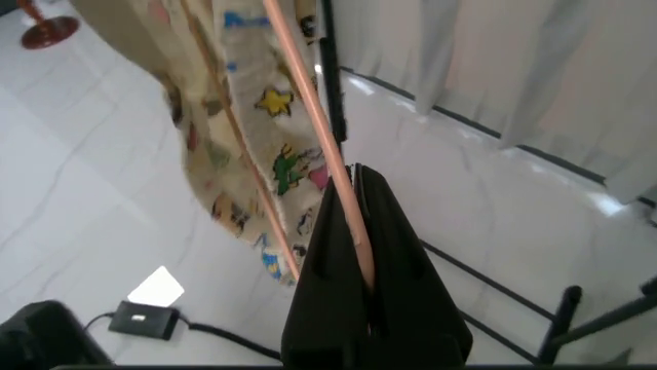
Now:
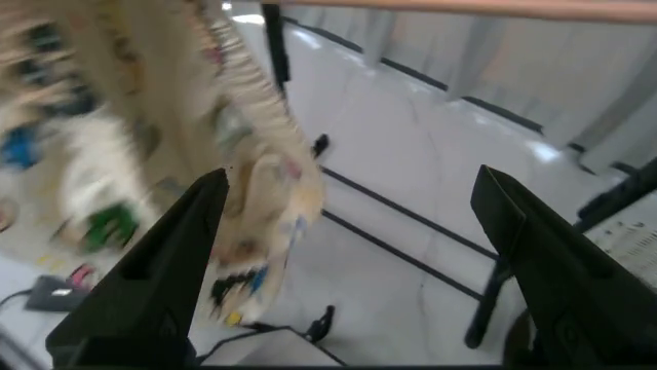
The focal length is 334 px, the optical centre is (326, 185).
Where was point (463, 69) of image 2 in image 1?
[517, 119]
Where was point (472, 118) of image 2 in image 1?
[527, 167]
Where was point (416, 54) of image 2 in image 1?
[468, 103]
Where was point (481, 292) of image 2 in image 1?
[536, 354]
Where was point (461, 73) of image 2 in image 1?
[515, 123]
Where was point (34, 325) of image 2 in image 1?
[116, 343]
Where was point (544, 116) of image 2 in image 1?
[607, 168]
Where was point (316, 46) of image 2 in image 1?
[370, 92]
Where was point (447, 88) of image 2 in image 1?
[500, 136]
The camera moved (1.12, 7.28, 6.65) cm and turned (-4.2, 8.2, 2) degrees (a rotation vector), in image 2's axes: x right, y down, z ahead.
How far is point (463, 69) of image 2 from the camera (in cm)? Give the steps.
In image 1: (517, 119)
Lens distortion: small
Corrected for the turn = (517, 119) rotated by (4.2, -8.2, -2) degrees = (458, 93)
Shift in y = 93 - 69 = 24 px
Pixels from centre = 93 - 185 = -92 px
Depth = (focal length * move down - pixels from centre * move ahead) / shift = (334 * 7.28 - (-92) * 6.65) / 24 = (2431.52 - (-611.8)) / 24 = 3043.32 / 24 = 126.8 cm
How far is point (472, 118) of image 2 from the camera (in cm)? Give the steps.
In image 1: (527, 167)
Lens distortion: small
Corrected for the turn = (527, 167) rotated by (4.2, -8.2, -2) degrees = (467, 139)
Shift in y = 139 - 118 = 21 px
Pixels from centre = 139 - 185 = -46 px
Depth = (focal length * move down - pixels from centre * move ahead) / shift = (334 * 7.28 - (-46) * 6.65) / 21 = (2431.52 - (-305.9)) / 21 = 2737.42 / 21 = 130.4 cm
